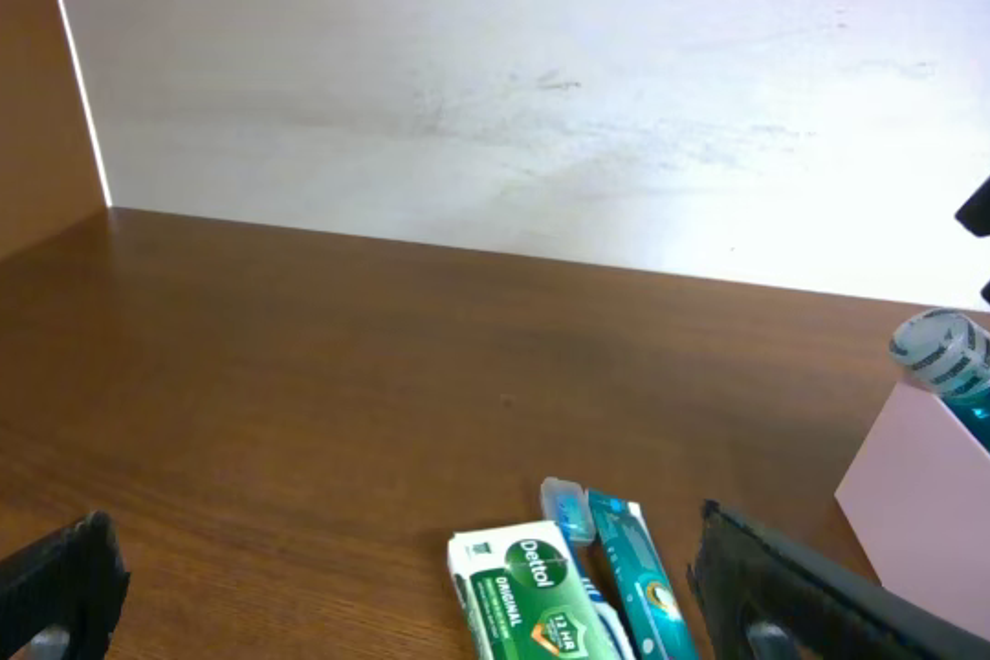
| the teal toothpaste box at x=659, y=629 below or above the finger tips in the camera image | Below. |
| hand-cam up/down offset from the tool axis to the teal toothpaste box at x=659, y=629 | 14.8 centimeters down. |
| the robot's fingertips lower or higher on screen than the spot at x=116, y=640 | Higher. |
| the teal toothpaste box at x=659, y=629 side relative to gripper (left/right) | Right. |
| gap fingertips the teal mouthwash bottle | 28.6 centimeters. |
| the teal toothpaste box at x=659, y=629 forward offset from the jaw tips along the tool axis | 9.6 centimeters. |
